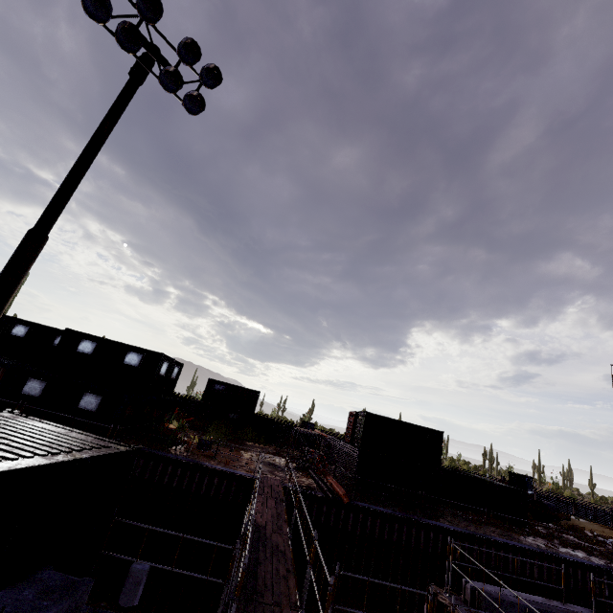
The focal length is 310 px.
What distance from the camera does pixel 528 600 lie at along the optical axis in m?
8.65

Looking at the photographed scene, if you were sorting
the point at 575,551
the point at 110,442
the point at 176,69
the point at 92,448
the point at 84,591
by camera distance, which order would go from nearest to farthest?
the point at 84,591 → the point at 92,448 → the point at 110,442 → the point at 176,69 → the point at 575,551

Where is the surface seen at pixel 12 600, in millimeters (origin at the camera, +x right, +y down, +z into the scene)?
(-2735, 2735, 2855)

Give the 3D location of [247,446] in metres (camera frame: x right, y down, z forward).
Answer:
(-5.53, 13.16, 28.75)

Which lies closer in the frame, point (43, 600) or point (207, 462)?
point (43, 600)

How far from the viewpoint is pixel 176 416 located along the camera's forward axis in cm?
3319

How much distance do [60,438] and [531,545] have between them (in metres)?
25.0

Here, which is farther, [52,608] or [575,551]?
[575,551]

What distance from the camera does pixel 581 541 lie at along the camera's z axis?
69.8ft

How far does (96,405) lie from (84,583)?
14.8 m

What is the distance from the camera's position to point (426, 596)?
8.93 m

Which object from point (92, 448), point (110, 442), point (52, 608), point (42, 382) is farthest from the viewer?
point (42, 382)

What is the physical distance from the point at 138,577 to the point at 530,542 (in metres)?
21.7

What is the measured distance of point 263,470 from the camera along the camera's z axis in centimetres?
1919

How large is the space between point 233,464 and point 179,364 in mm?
8403

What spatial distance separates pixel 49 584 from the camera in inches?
124

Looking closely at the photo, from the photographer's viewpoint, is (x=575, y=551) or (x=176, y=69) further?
(x=575, y=551)

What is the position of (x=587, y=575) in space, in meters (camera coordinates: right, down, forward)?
(15.43, 14.75, 16.83)

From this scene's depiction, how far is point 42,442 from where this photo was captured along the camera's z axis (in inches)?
157

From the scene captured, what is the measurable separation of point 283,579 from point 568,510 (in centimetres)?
3752

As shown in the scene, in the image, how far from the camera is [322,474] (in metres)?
23.0

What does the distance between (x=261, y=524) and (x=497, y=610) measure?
7.04 metres

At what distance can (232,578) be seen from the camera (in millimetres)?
7902
